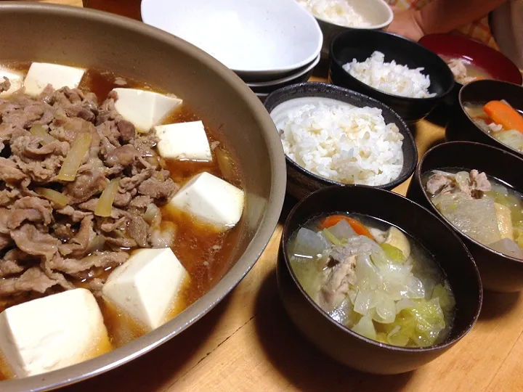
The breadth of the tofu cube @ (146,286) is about 4.2 centimetres.
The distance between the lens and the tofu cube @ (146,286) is 31.7 centimetres.
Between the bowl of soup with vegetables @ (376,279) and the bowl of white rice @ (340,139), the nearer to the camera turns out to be the bowl of soup with vegetables.
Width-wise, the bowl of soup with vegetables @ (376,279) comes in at 12.0 centimetres.
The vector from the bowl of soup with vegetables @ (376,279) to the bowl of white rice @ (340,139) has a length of 13.1 centimetres.
